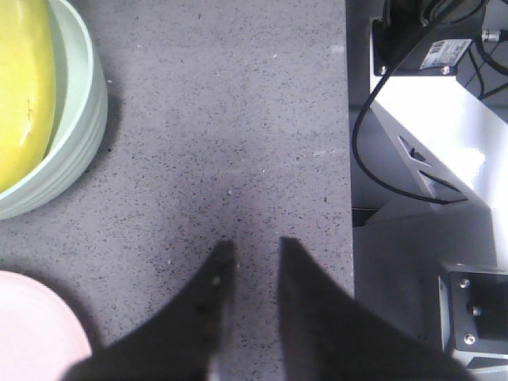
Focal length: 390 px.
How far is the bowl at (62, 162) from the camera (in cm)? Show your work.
Real size ≈ 13.1 cm
Edge pixels: (41, 205), (86, 27)
Size in the image = √((86 - 41)² + (205 - 27)²) = 184 px
Depth = focal length × real size / size in the image = 390 × 13.1 / 184 = 27.8 cm
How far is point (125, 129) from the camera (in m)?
0.36
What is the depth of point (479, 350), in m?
0.36
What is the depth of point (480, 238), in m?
0.49
